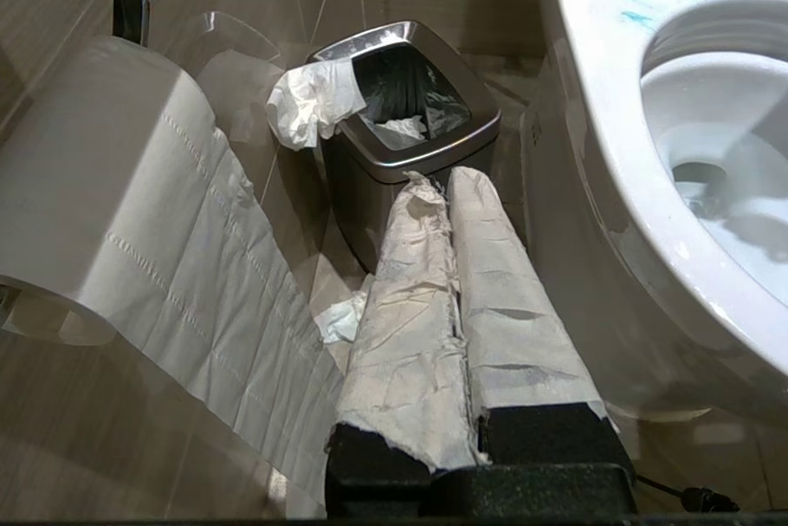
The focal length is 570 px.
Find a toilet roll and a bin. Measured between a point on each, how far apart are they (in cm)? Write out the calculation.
Toilet roll: at (70, 188), depth ≈ 18.1 cm
Bin: at (390, 163), depth ≈ 59.8 cm
Offset in the image plane ≈ 11.4 cm
Depth offset = 59.8 − 18.1 = 41.7 cm
Straight-line distance = √(offset in the image plane² + depth offset²) = √(11.4² + 41.7²) = 43.2 cm
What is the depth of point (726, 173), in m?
0.653
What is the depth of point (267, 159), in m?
0.611
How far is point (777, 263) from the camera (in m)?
0.551
